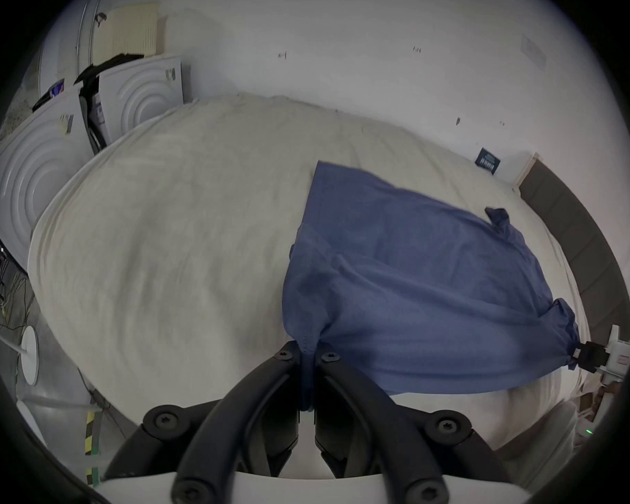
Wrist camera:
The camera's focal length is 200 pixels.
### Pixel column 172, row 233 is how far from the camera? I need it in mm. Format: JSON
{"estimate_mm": 201}

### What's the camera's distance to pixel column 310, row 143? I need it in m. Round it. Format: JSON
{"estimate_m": 0.40}

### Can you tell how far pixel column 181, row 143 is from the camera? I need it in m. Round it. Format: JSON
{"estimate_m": 0.35}

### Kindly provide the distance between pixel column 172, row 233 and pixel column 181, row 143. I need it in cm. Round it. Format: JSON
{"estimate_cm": 31}

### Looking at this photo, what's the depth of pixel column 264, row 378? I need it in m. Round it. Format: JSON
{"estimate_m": 0.06}

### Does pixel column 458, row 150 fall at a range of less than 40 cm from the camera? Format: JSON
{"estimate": false}

